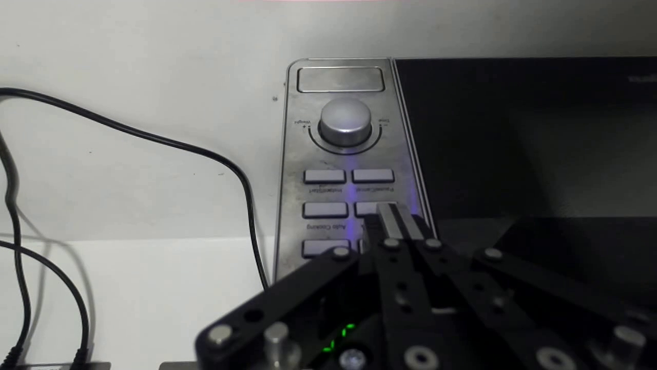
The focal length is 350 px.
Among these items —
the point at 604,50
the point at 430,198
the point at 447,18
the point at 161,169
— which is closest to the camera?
the point at 430,198

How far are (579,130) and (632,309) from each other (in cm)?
16.6

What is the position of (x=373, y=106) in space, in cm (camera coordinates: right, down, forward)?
(3.3, -5.1, 22.9)

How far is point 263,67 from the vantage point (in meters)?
0.282

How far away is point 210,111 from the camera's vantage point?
318mm

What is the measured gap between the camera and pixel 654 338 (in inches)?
3.22

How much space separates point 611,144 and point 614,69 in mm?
80

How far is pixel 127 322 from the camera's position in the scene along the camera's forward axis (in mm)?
450

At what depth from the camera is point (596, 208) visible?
18.8 centimetres

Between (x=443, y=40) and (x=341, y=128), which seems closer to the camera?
(x=341, y=128)

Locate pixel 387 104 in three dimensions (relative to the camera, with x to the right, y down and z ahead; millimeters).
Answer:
(42, -53, 230)

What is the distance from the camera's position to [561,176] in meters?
0.200

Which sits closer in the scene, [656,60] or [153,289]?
[656,60]

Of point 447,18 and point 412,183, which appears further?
point 447,18

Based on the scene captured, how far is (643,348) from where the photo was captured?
82mm

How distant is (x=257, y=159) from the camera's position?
0.372 meters

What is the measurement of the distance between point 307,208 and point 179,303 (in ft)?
1.195

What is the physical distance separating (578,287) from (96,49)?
0.324 m

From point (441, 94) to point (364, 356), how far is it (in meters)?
0.200

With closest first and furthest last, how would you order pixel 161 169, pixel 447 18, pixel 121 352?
1. pixel 447 18
2. pixel 161 169
3. pixel 121 352

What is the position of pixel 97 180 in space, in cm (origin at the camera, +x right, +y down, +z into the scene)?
(-25.5, -0.4, 39.6)

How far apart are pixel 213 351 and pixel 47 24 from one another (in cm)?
28.6

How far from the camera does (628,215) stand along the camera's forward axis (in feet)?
0.608
